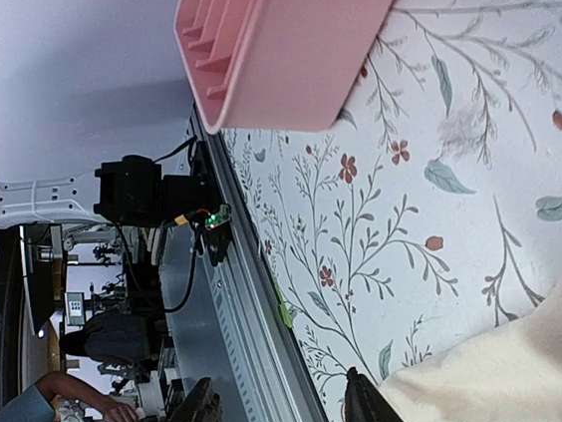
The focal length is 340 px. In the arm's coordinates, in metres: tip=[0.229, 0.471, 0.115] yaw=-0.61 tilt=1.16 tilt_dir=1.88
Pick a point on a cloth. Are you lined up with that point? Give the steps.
Cloth: at (509, 393)
Where the gripper would land if lowered straight down: (460, 337)
Error right in the image ≈ 0.030 m
Error up in the image ≈ -0.023 m
Image right, in the arm's axes = (cos(yaw), sin(yaw)) = (cos(-0.61), sin(-0.61)) = (0.820, -0.573)
Image up, in the arm's axes = (-sin(yaw), cos(yaw)) = (0.573, 0.820)
Move = error right × image right + error up × image up = 0.030 × (0.820, -0.573) + (-0.023) × (0.573, 0.820) = (0.011, -0.036) m
New position = tip + move = (0.229, 0.471) + (0.011, -0.036) = (0.240, 0.435) m
Length of the move = √(0.011² + (-0.036)²) = 0.038 m
Lined up (within 0.02 m)? 0.038 ≥ 0.02, so no
